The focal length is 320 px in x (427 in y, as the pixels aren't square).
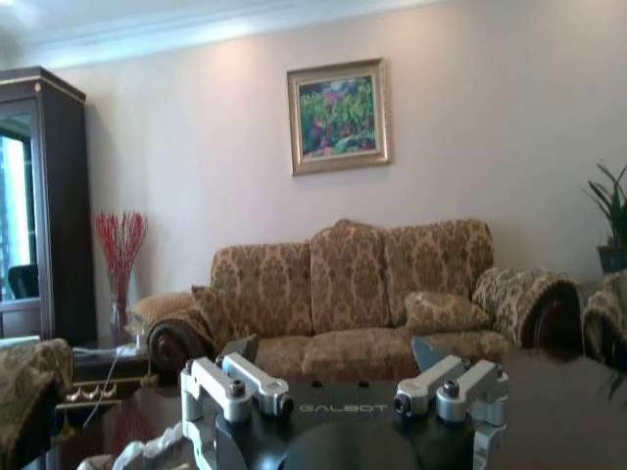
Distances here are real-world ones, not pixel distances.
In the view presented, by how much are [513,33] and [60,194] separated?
12.037 feet

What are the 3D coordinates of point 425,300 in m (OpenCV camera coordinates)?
(0.647, 0.270, 1.883)

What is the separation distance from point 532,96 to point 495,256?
98.2cm

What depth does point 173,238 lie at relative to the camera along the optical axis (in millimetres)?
2685

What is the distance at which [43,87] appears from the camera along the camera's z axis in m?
2.379

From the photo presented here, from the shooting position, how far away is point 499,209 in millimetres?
2451

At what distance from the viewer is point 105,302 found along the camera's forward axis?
107.78 inches

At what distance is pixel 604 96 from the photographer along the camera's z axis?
7.924 ft

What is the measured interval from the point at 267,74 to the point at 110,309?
202.6 cm

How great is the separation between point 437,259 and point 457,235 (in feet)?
0.634

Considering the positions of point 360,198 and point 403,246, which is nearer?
point 403,246

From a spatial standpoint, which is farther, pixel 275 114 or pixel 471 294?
pixel 275 114

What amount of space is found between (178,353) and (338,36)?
7.061ft

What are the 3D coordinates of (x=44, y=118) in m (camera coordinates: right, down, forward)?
(-2.035, -0.675, 2.373)

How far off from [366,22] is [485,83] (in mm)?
1015

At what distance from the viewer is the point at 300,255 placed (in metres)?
2.336

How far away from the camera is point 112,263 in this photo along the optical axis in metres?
2.511

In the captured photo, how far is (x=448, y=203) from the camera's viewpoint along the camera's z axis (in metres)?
2.492

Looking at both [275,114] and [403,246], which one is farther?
[275,114]

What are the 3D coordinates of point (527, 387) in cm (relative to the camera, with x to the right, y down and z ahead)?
(60.6, 31.9, 90.5)

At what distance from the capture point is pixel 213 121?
268.7cm
